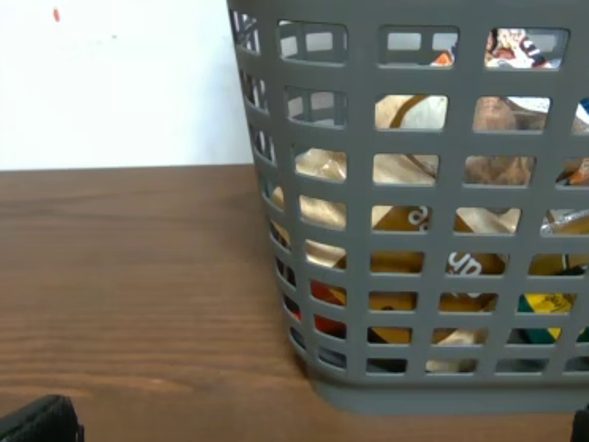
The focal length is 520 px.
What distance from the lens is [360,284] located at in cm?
22.9

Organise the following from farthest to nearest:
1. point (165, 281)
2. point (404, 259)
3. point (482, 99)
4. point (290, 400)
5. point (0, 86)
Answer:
point (0, 86), point (165, 281), point (290, 400), point (404, 259), point (482, 99)

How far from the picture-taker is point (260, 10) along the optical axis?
0.580 feet

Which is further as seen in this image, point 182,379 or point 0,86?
point 0,86

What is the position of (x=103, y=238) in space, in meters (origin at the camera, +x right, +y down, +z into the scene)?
(-0.175, 0.017, 0.483)

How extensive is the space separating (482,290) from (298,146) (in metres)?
0.10

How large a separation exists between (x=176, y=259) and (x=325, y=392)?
0.20 meters

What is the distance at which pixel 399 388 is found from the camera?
10.93 inches

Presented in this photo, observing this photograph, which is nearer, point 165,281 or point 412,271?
point 412,271

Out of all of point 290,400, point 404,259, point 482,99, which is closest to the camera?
point 482,99

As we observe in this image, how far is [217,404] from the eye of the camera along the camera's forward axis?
12.13 inches

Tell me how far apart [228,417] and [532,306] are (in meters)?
0.18

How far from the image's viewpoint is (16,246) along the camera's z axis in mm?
473

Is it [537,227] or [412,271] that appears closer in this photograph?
[537,227]

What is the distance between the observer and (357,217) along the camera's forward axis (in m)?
0.21

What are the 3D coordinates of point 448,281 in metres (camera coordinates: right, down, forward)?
(0.068, 0.027, 0.222)

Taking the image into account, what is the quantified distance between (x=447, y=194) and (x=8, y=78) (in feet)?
1.78

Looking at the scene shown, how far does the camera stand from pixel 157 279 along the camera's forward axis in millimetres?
423

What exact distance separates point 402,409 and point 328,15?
22.3cm

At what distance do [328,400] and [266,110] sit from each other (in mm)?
185

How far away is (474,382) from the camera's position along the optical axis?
26.7 cm

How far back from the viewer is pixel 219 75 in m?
0.57

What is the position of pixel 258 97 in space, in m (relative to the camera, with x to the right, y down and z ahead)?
(-0.014, -0.050, 0.211)
